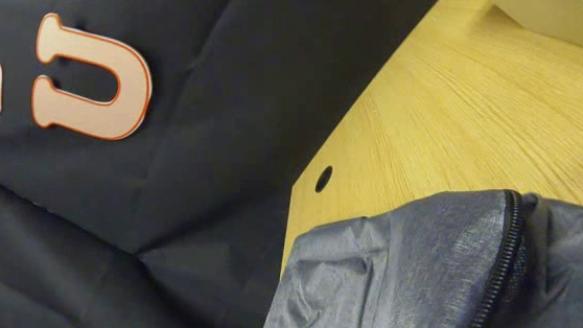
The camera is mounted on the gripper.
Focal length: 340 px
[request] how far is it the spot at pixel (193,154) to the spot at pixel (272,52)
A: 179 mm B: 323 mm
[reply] B
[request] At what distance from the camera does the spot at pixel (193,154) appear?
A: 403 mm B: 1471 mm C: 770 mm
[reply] C
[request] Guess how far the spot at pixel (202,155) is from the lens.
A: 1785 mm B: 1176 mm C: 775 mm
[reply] C
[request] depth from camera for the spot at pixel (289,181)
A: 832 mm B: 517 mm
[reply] A
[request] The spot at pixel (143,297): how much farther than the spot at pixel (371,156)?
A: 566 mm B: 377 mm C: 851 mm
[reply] B
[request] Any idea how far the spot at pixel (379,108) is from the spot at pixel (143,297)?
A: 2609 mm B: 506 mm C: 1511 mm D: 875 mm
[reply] D
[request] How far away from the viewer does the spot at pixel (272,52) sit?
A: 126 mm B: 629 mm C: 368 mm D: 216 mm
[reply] B
